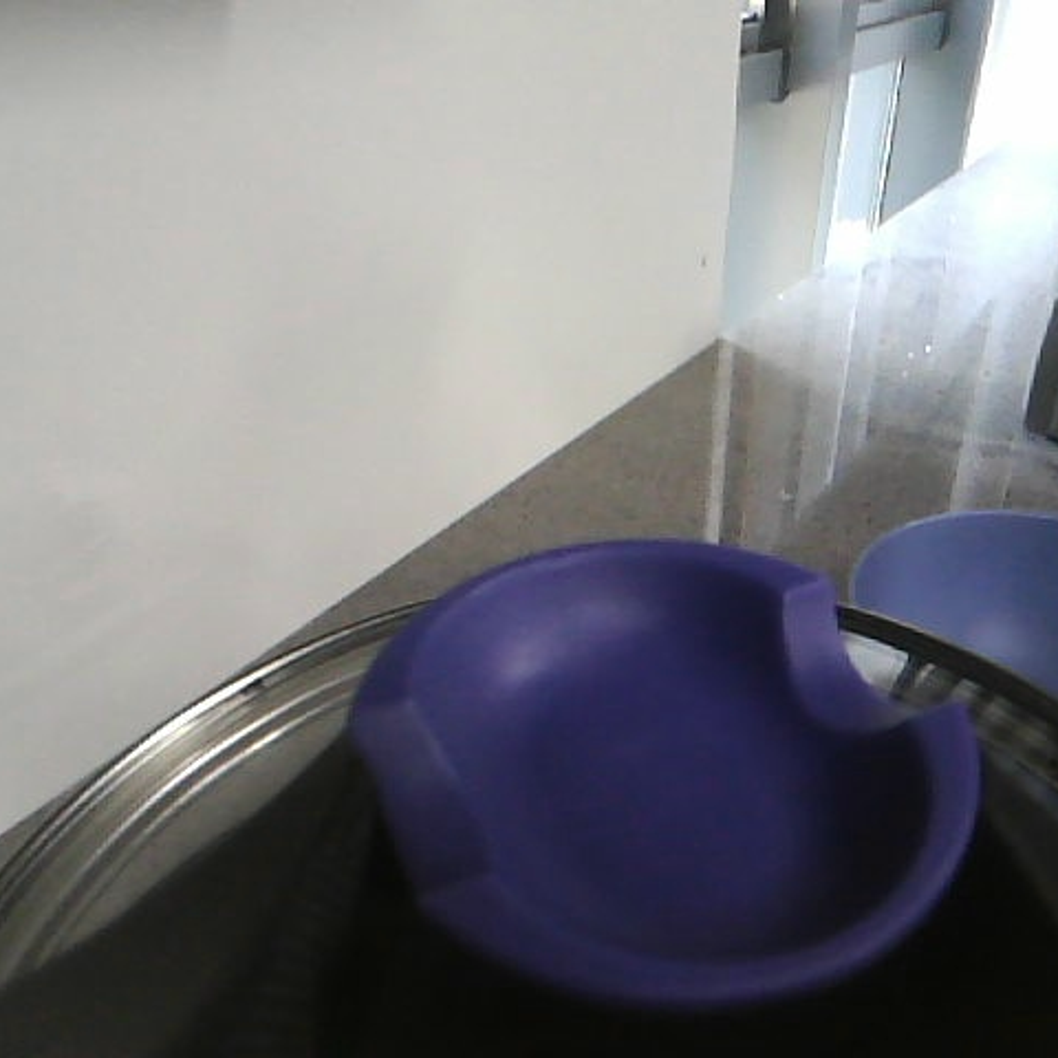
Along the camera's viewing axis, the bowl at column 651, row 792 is 0.113 metres out.
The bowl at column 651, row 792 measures 0.057 metres across.
